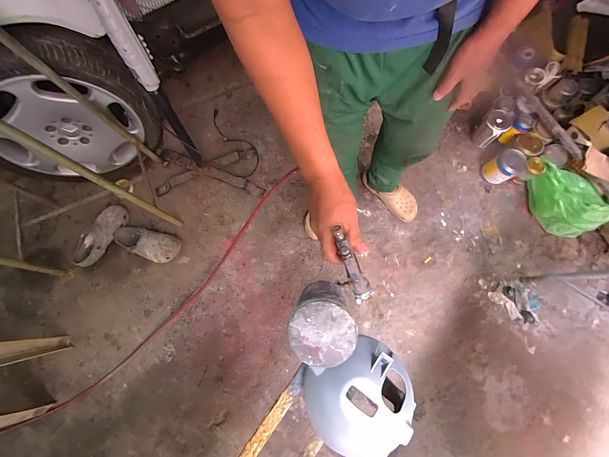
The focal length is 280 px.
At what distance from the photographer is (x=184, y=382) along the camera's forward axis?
1.053 metres

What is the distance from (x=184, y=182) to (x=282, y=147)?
47.3 cm

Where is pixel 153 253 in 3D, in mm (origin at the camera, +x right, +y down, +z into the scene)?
(-605, 101, 1128)

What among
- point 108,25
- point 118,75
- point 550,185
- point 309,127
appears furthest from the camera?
point 550,185

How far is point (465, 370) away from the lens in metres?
1.039

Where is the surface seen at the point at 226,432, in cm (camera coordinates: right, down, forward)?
(-28.1, 73.1, 100.3)

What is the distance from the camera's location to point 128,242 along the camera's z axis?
1.132 metres

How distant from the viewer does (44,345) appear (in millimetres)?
1005

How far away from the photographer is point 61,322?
1078 mm

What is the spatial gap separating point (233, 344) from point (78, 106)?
3.658ft

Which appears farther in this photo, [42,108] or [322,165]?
[42,108]

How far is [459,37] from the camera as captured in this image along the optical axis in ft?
1.549

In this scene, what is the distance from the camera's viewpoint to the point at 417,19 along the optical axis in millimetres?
431

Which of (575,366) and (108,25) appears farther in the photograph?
(575,366)

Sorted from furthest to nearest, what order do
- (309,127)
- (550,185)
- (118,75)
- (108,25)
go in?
(550,185)
(118,75)
(108,25)
(309,127)

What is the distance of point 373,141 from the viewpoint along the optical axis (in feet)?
4.336

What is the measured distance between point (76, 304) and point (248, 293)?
67.8 centimetres

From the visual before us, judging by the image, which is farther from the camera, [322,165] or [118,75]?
[118,75]

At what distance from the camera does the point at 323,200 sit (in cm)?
42.3

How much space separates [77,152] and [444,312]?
1590 mm

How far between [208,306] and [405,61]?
40.76 inches

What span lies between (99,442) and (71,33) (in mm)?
1387

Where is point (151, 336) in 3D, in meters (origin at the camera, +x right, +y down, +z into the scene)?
(-0.593, 0.421, 1.088)
